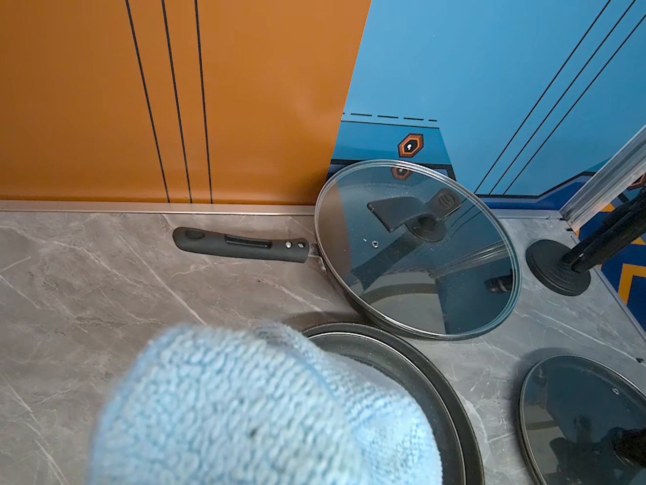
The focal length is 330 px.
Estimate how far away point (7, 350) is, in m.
0.392
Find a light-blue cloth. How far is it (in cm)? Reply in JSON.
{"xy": [249, 426], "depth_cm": 7.1}
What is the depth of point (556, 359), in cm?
49.7
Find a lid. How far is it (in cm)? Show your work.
Position in the image: (415, 245)
Edge pixels: (325, 185), (509, 312)
Size in pixels = sqrt((509 - 325)^2 + (312 - 185)^2) = 224 px
Physical size ≈ 31.0 cm
Depth = focal length * physical size / size in pixels = 330 * 31.0 / 224 = 45.7 cm
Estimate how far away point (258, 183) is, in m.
0.573
